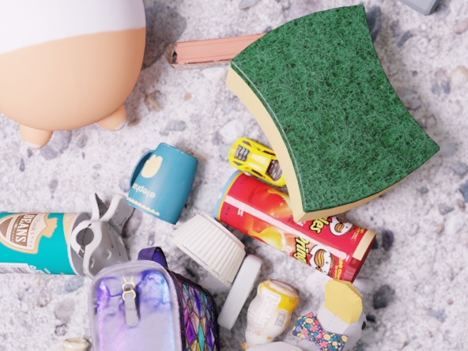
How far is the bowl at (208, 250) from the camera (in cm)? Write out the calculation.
Endpoints: (177, 227), (236, 275)
True size ≈ 11.0 cm
Size in the image = sqrt((236 - 177)^2 + (275 - 227)^2) = 76 px
Focal length ≈ 730 px
Depth = focal length * true size / size in the image = 730 * 11.0 / 76 = 105.7 cm
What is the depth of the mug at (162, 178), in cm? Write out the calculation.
Endpoints: (176, 147), (146, 213)
True size ≈ 10.8 cm
Size in the image = sqrt((176 - 146)^2 + (213 - 147)^2) = 72 px
Depth = focal length * true size / size in the image = 730 * 10.8 / 72 = 109.5 cm
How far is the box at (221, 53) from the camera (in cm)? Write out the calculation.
Endpoints: (170, 46), (261, 36)
True size ≈ 13.3 cm
Size in the image = sqrt((261 - 170)^2 + (46 - 36)^2) = 92 px
Depth = focal length * true size / size in the image = 730 * 13.3 / 92 = 105.5 cm
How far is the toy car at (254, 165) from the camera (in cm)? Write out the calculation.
Endpoints: (228, 155), (285, 181)
True size ≈ 9.1 cm
Size in the image = sqrt((285 - 228)^2 + (181 - 155)^2) = 63 px
Depth = focal length * true size / size in the image = 730 * 9.1 / 63 = 105.4 cm
